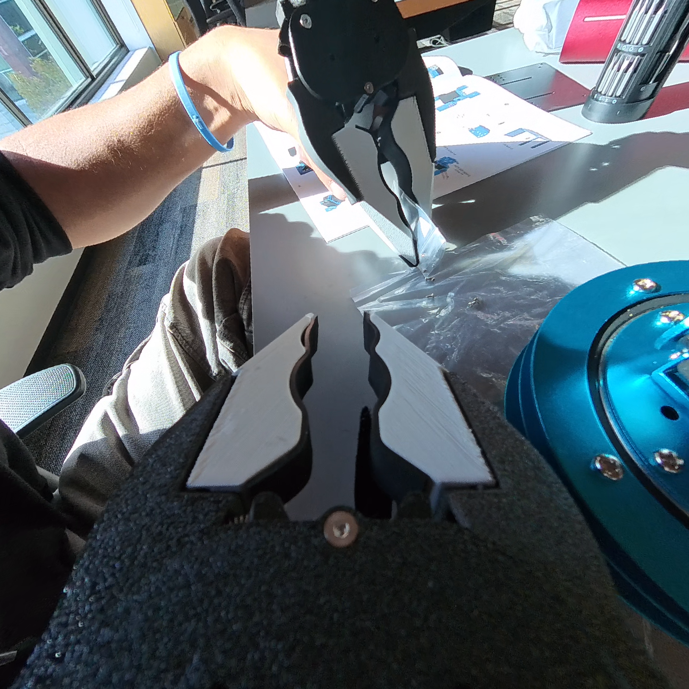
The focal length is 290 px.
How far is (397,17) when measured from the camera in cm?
16.6

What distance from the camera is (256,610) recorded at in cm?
4.2

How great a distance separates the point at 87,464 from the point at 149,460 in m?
0.378

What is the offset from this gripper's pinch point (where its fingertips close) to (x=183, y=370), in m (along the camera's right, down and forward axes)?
(-0.189, 0.045, 0.189)

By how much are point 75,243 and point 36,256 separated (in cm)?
3.3

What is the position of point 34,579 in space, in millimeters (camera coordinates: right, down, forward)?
(-250, 190, 233)

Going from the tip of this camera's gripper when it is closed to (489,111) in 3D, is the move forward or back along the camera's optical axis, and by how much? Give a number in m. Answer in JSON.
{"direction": "forward", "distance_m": 0.184}

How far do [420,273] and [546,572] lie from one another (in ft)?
0.659

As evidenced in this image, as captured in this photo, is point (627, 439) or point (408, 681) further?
point (627, 439)

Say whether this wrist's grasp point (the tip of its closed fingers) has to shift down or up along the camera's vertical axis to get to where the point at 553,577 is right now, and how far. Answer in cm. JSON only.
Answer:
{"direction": "down", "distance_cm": 5.4}

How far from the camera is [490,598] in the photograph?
0.043 meters

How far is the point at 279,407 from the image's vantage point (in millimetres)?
82

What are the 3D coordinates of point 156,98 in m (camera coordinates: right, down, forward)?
(-0.152, -0.199, 0.234)

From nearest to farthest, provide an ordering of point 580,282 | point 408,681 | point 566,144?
point 408,681 → point 580,282 → point 566,144

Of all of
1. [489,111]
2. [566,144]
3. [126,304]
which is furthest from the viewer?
[126,304]

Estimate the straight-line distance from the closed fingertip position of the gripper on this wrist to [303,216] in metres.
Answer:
0.183

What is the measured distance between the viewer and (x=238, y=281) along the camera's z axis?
14.19 inches

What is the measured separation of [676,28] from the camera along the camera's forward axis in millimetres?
236

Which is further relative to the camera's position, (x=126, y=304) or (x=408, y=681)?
(x=126, y=304)

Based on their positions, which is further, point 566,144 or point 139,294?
point 139,294

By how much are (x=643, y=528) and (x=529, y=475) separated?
1.36 inches

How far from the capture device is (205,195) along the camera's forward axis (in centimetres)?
187.3

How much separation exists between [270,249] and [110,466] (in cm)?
30.6

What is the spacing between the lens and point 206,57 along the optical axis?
0.214m

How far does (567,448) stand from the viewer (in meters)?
0.081

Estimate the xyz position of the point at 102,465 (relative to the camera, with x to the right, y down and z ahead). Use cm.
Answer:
(-27.6, 13.8, 32.9)

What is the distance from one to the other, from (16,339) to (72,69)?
2.768 metres
